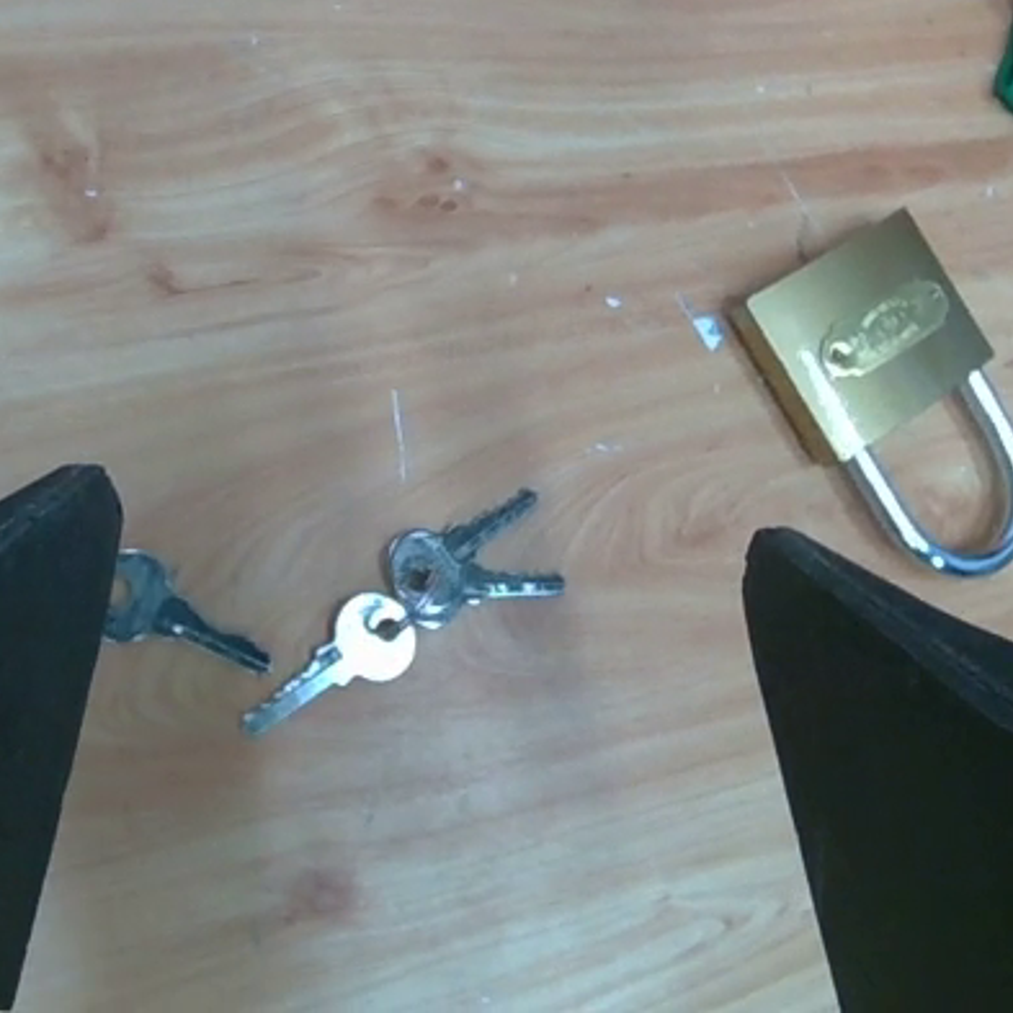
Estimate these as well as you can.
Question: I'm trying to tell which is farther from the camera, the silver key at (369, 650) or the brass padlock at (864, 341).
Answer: The brass padlock.

